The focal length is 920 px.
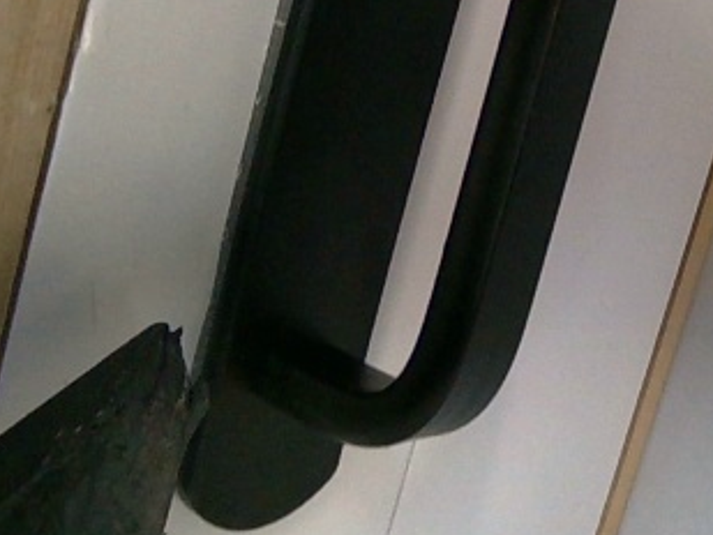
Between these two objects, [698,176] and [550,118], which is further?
[698,176]

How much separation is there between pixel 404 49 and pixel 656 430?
0.602 feet

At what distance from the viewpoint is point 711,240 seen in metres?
0.26

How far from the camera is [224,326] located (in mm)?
121

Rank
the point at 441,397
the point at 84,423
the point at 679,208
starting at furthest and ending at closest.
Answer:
1. the point at 679,208
2. the point at 441,397
3. the point at 84,423

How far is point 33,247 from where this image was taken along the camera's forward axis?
0.10m

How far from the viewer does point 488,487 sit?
8.01 inches

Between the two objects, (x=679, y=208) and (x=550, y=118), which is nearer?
(x=550, y=118)

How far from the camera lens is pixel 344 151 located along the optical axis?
122 millimetres

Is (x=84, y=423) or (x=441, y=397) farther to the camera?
(x=441, y=397)

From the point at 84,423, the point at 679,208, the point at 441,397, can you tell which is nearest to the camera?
the point at 84,423

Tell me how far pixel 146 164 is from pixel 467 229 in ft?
0.12

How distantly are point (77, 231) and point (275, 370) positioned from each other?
33mm

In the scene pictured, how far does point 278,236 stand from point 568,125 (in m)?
0.04

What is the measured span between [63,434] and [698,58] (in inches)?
7.22

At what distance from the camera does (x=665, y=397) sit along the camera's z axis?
26.5 cm

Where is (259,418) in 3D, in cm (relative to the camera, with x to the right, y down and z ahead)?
(-1.3, 2.0, 13.1)

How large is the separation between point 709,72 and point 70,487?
0.19 m

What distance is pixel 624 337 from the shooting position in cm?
23.5

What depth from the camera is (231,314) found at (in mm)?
120

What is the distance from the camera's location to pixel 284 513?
0.15 m

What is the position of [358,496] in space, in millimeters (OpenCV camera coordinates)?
(1, 40, 166)

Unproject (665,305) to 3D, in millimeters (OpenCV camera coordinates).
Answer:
(86, 11, 250)
